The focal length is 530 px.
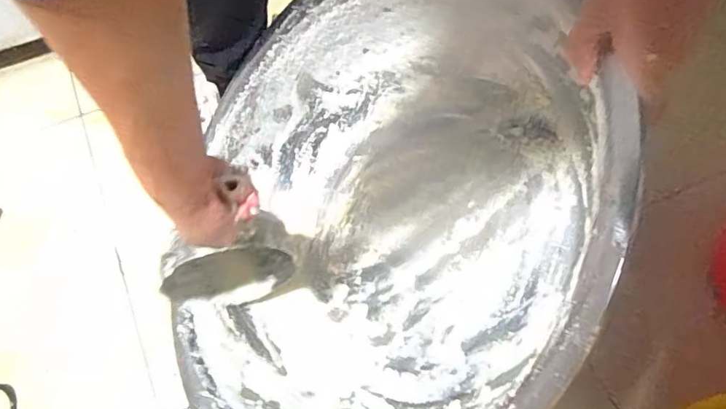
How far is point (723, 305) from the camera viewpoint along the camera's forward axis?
0.84 meters

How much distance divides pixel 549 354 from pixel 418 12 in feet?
1.60

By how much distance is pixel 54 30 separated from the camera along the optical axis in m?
0.30

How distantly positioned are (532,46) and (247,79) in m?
0.42

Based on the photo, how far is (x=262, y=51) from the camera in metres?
0.80

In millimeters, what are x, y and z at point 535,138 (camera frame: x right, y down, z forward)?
(203, -77, 644)

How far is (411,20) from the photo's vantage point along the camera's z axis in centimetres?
73.4

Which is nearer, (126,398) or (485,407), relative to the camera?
(485,407)

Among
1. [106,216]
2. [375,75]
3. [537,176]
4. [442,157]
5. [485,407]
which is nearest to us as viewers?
[485,407]

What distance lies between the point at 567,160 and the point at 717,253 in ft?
1.63

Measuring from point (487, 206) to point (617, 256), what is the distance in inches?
11.39

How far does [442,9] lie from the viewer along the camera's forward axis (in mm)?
687

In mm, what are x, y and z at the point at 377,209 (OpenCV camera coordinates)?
(21, 8, 793)

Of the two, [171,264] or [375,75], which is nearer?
[171,264]

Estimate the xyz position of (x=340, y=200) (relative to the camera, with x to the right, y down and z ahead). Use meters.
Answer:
(-0.037, -0.005, 0.848)

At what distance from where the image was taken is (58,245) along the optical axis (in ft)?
2.94

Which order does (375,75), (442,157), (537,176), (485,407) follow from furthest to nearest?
(375,75) > (442,157) > (537,176) > (485,407)

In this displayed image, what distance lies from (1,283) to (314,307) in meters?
0.52

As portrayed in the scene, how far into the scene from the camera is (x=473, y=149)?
70.1 centimetres

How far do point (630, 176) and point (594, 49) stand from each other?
10.9cm

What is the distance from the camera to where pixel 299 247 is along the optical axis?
2.815ft

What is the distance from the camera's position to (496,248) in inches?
25.22

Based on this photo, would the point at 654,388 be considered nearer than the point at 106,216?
Yes
